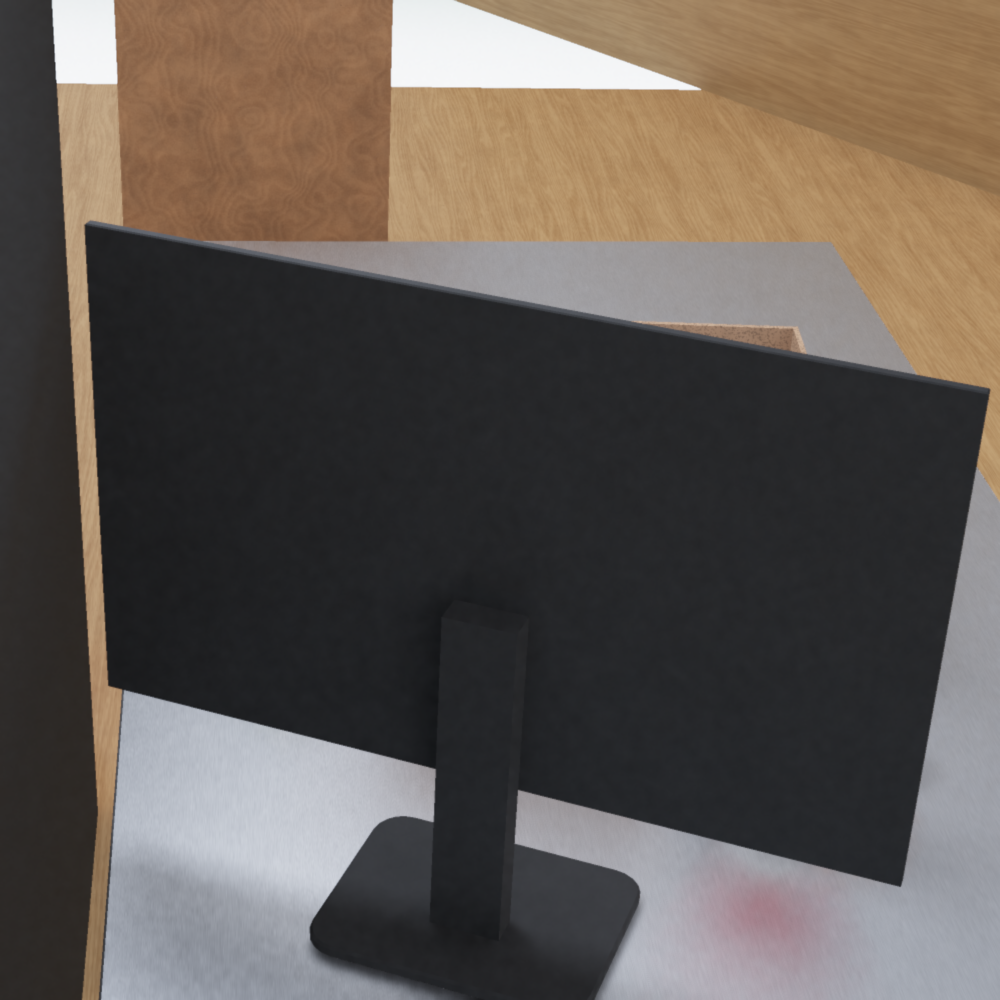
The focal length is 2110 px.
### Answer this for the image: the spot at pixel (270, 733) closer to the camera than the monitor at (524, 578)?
No.

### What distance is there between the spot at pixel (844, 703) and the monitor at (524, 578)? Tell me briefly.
23 cm

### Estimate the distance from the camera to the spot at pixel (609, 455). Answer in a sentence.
The depth is 138 cm.

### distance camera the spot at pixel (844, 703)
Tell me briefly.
Approximately 140 cm.

